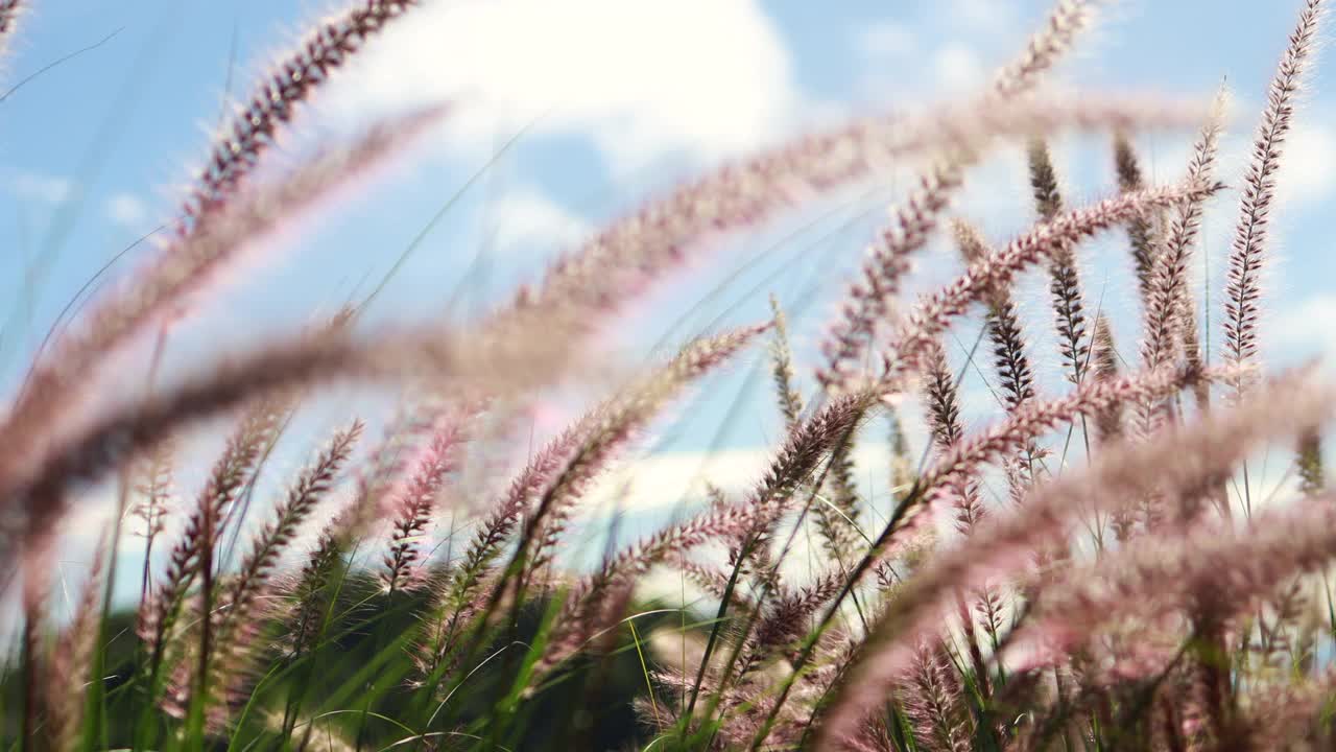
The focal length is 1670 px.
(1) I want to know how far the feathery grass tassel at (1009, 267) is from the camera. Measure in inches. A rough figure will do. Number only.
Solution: 33
